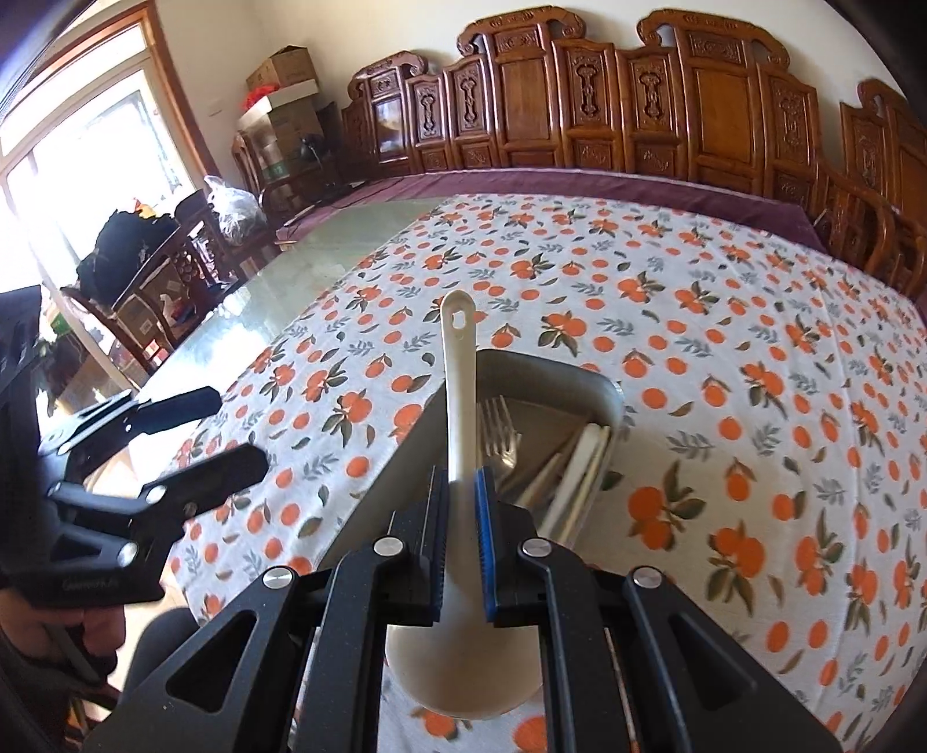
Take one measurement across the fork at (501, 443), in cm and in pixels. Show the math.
True size ≈ 5.8 cm
Edge pixels: (493, 397), (507, 476)
Apparent size = √((507 - 493)² + (476 - 397)²) = 80 px
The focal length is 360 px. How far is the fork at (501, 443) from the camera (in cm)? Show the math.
Depth = focal length · true size / apparent size = 360 · 5.8 / 80 = 26.1 cm
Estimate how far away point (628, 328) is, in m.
0.318
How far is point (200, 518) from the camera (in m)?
0.287
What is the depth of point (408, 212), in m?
0.688
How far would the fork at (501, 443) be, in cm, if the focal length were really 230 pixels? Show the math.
Depth = focal length · true size / apparent size = 230 · 5.8 / 80 = 16.7 cm
